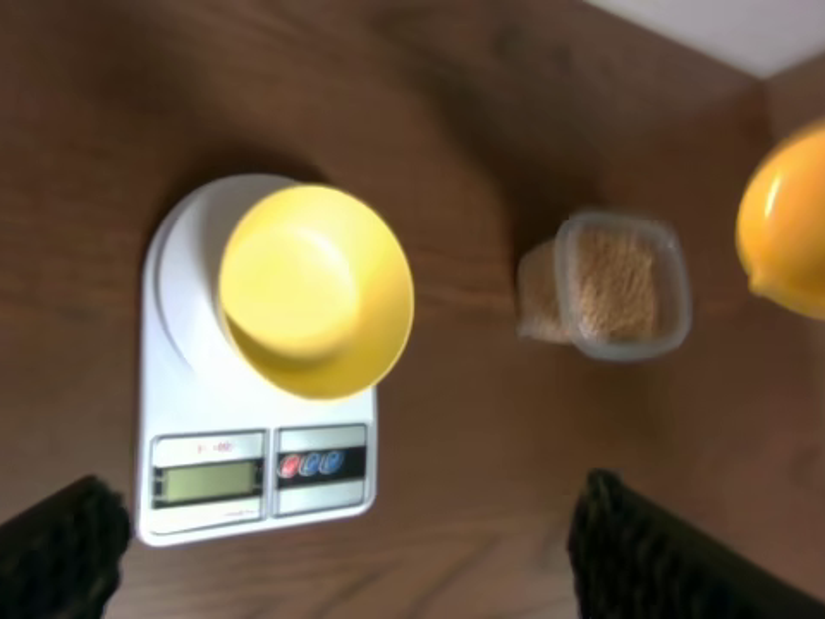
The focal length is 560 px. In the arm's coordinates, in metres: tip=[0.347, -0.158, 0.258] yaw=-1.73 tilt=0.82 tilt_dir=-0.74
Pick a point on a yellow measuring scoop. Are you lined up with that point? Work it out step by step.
Yellow measuring scoop: pixel (820, 200)
Spot straight below the gripper: (118, 444)
Gap right in the picture ≈ 0.184 m
Gap up in the picture ≈ 0.092 m
Picture right, in the arm's axes = (cos(yaw), sin(yaw)) = (cos(-1.73), sin(-1.73)) = (-0.159, -0.987)
Picture up, in the arm's axes = (-sin(yaw), cos(yaw)) = (0.987, -0.159)
Move = gap right × picture right + gap up × picture up = 0.184 × (-0.159, -0.987) + 0.092 × (0.987, -0.159) = (0.062, -0.196) m
Target = tip + move = (0.347, -0.158) + (0.062, -0.196) = (0.409, -0.354) m
Length of the move = √(0.062² + (-0.196)²) = 0.206 m
Lined up (within 0.02 m)? 0.206 ≥ 0.02, so no
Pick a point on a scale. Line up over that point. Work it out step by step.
Scale: pixel (255, 454)
Spot straight below the gripper: (118, 444)
Gap right in the picture ≈ 0.076 m
Gap up in the picture ≈ -0.006 m
Picture right, in the arm's axes = (cos(yaw), sin(yaw)) = (cos(-1.73), sin(-1.73)) = (-0.159, -0.987)
Picture up, in the arm's axes = (-sin(yaw), cos(yaw)) = (0.987, -0.159)
Move = gap right × picture right + gap up × picture up = 0.076 × (-0.159, -0.987) + (-0.006) × (0.987, -0.159) = (-0.018, -0.074) m
Target = tip + move = (0.347, -0.158) + (-0.018, -0.074) = (0.329, -0.232) m
Length of the move = √((-0.018)² + (-0.074)²) = 0.076 m
Lined up to begin with (within 0.02 m)? 0.076 ≥ 0.02, so no
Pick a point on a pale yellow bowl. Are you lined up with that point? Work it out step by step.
Pale yellow bowl: pixel (317, 284)
Spot straight below the gripper: (118, 444)
Gap right in the picture ≈ 0.103 m
Gap up in the picture ≈ 0.100 m
Picture right, in the arm's axes = (cos(yaw), sin(yaw)) = (cos(-1.73), sin(-1.73)) = (-0.159, -0.987)
Picture up, in the arm's axes = (-sin(yaw), cos(yaw)) = (0.987, -0.159)
Move = gap right × picture right + gap up × picture up = 0.103 × (-0.159, -0.987) + 0.100 × (0.987, -0.159) = (0.082, -0.118) m
Target = tip + move = (0.347, -0.158) + (0.082, -0.118) = (0.429, -0.276) m
Length of the move = √(0.082² + (-0.118)²) = 0.144 m
Lined up (within 0.02 m)? 0.144 ≥ 0.02, so no
